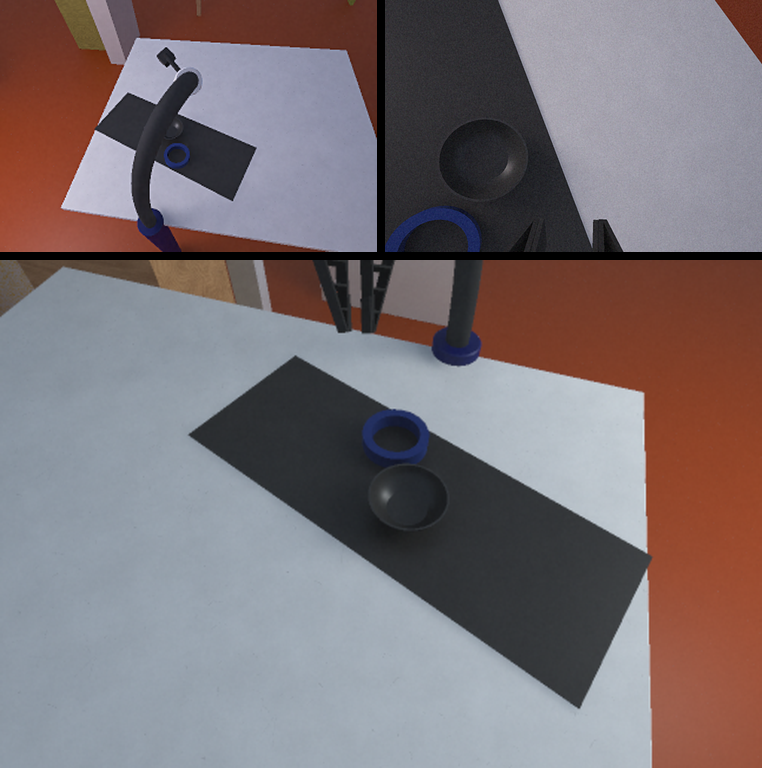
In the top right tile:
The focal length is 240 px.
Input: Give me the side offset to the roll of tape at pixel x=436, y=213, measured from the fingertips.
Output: Left by 0.191 m.
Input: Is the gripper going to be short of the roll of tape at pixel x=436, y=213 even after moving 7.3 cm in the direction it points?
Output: Yes.
